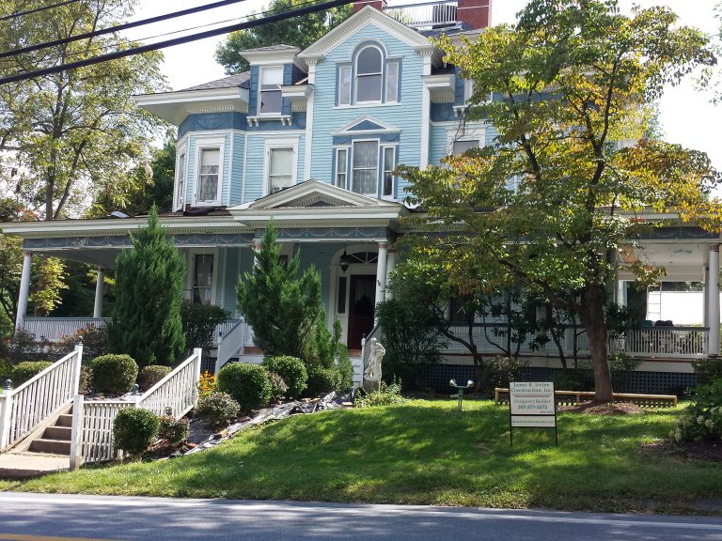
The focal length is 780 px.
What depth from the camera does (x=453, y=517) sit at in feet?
27.9

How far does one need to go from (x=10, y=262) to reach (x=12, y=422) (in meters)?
21.7

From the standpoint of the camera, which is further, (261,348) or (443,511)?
(261,348)

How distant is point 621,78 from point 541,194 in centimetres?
258

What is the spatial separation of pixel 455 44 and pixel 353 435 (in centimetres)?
1493

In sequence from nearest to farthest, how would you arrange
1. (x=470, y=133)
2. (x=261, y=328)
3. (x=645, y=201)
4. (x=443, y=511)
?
(x=443, y=511), (x=645, y=201), (x=261, y=328), (x=470, y=133)

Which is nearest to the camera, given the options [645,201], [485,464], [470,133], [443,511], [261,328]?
[443,511]

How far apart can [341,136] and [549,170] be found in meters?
11.3

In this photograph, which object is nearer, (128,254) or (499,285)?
(499,285)

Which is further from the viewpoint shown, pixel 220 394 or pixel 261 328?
pixel 261 328

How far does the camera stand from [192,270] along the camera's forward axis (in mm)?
25464

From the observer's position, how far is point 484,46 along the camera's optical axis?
14294 mm

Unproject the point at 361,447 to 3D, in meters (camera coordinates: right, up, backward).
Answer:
(0.01, -2.79, -12.33)

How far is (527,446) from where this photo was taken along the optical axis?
453 inches

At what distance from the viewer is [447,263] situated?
14.7 m

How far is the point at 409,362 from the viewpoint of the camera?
749 inches

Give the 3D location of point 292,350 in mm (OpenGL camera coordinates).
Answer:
(-1535, -1816, -17734)

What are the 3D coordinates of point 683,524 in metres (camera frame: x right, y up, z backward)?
(3.35, -2.64, -7.99)

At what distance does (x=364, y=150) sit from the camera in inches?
970

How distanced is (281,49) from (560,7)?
13.7 m

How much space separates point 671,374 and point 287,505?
40.3 ft

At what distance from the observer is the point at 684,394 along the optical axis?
58.6 ft

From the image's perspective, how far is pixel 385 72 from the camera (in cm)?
2461
